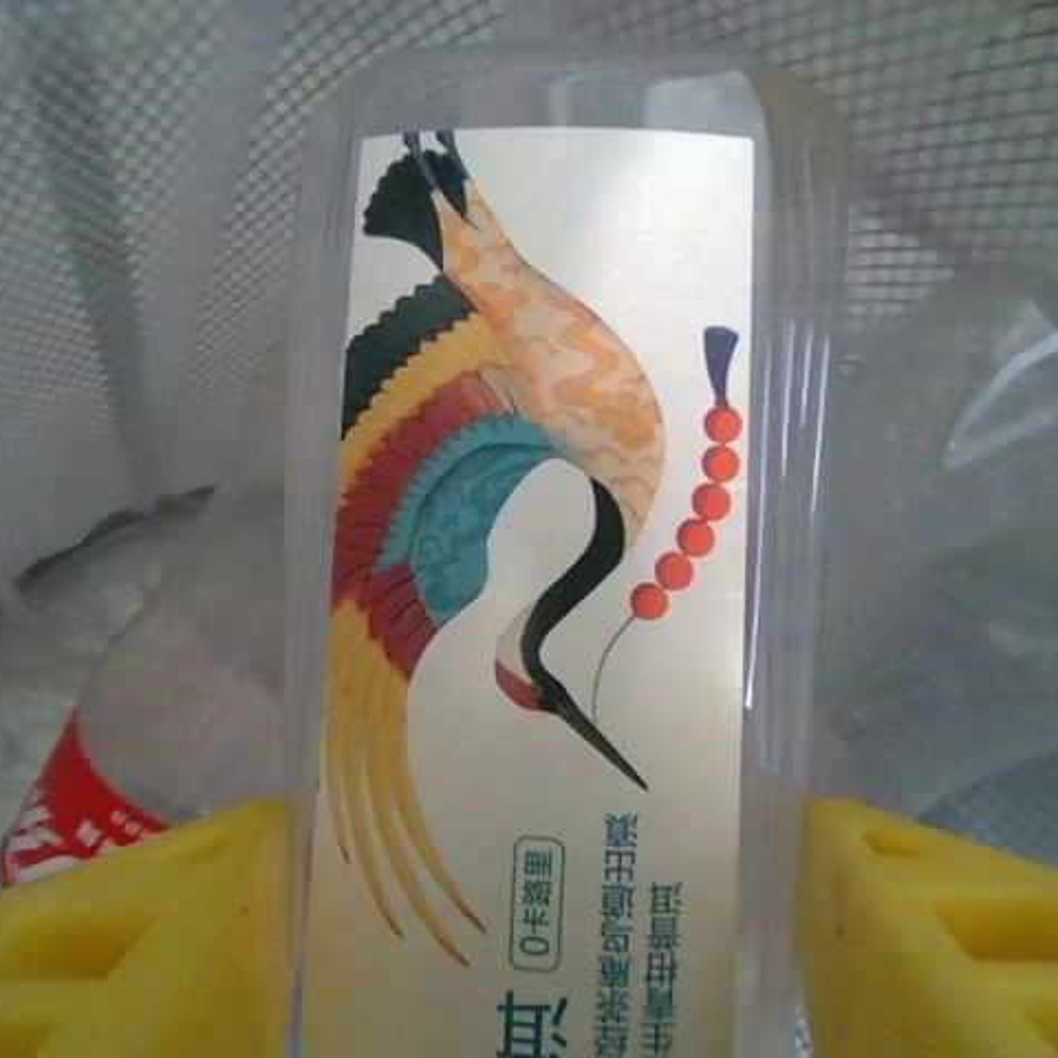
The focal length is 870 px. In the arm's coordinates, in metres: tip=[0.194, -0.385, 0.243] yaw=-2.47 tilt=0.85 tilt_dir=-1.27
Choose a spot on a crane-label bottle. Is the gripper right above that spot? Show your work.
Crane-label bottle: at (532, 549)
Where the gripper would land: (546, 850)
Gap right in the image ≈ -0.009 m
Gap up in the image ≈ 0.027 m
Image right, in the arm's axes = (cos(yaw), sin(yaw)) = (cos(-2.47), sin(-2.47)) = (-0.783, -0.622)
Image up, in the arm's axes = (-sin(yaw), cos(yaw)) = (0.622, -0.783)
Move = gap right · image right + gap up · image up = -0.009 · (-0.783, -0.622) + 0.027 · (0.622, -0.783) = (0.024, -0.016) m
Target = tip + move = (0.194, -0.385) + (0.024, -0.016) = (0.218, -0.401) m
Distance to move = √(0.024² + (-0.016)²) = 0.029 m
Lined up (within 0.02 m)? 0.029 ≥ 0.02, so no
